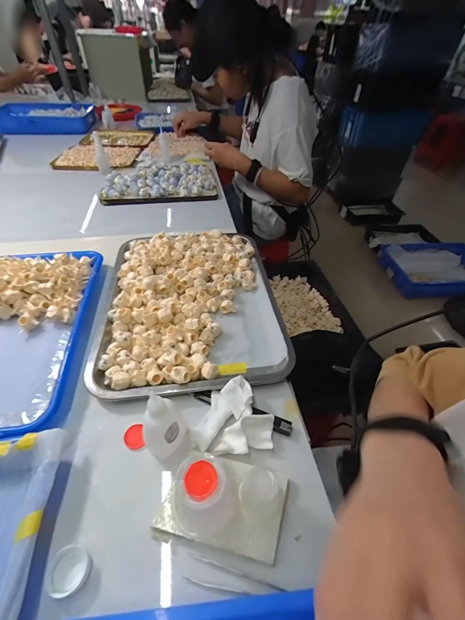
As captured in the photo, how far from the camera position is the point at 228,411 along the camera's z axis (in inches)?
12.42

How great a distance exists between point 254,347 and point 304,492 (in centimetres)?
17.8

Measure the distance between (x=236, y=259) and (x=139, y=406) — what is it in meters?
0.294

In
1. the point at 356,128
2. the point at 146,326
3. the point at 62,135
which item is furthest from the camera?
the point at 356,128

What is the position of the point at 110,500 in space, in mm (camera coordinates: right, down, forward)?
(-116, 180, 265)

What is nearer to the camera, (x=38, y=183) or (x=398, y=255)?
(x=38, y=183)

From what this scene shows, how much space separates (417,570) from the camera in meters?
0.118

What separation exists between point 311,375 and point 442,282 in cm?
151.4

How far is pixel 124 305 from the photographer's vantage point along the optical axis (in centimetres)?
40.8

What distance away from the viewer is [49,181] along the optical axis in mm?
821

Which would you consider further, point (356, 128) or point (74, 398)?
point (356, 128)

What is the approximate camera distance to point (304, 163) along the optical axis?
2.645 ft

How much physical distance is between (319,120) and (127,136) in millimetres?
1320

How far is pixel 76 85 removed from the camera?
1.436 metres

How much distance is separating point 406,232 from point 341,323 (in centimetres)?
181.2

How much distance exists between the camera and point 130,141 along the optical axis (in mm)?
1061

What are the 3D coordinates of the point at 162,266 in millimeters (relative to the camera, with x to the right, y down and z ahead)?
(-123, -76, 490)

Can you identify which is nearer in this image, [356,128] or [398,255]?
[398,255]

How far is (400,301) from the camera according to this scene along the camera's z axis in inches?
66.61

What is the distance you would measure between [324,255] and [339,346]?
1449mm

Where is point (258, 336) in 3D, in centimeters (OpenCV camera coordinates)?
(3.7, 3.8, 40.8)

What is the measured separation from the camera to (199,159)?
3.026 ft

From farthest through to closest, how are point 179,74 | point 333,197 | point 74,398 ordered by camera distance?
point 333,197 → point 179,74 → point 74,398
